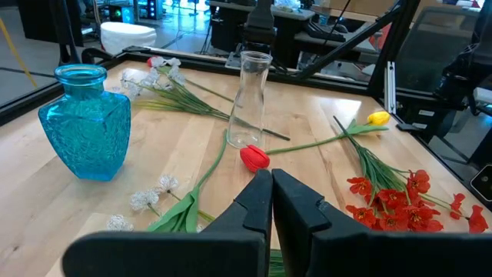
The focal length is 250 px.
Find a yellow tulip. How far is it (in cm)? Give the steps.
Location: (378, 118)
Endpoints: (367, 118), (390, 118)
Size in the image = 390 - 367 = 23 px
Real size ~ 5.2 cm
Distance = focal length * real size / size in the image = 250 * 5.2 / 23 = 56.5 cm
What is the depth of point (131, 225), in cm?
25.6
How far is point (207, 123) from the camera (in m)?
0.456
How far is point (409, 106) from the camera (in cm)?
76.1
